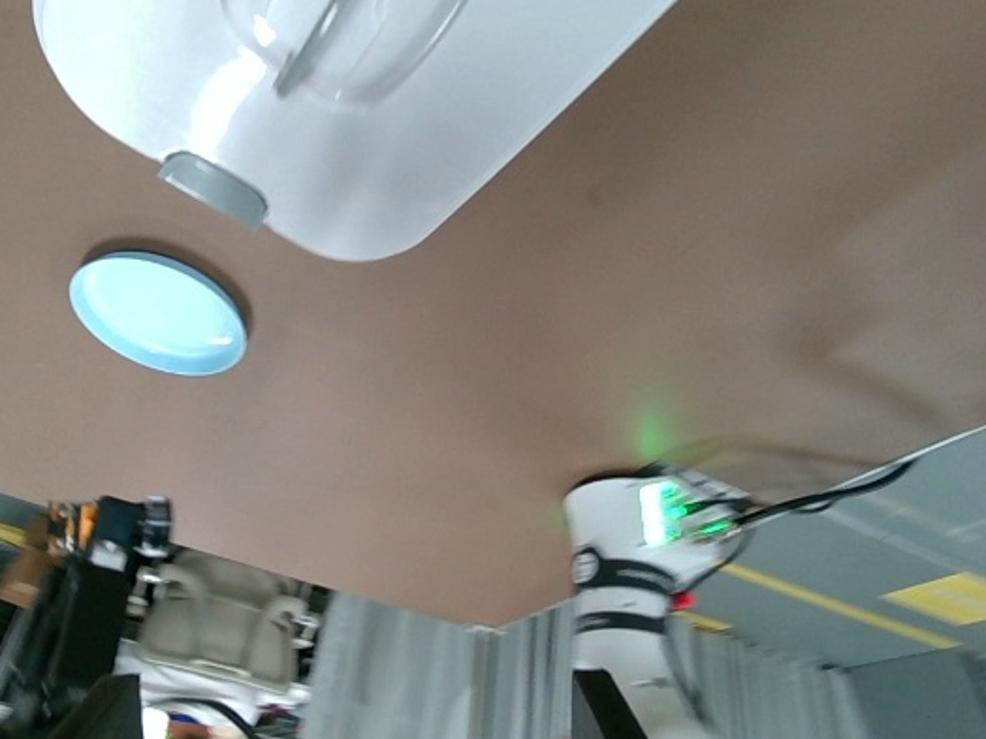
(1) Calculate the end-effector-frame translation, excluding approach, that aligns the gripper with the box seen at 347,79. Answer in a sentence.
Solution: Centering the claw on the box seen at 347,79 means moving it 0.6 in left and 8.1 in up.
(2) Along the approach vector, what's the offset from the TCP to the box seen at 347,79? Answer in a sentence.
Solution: The axial distance from the jaws to the box seen at 347,79 is 8.9 in.
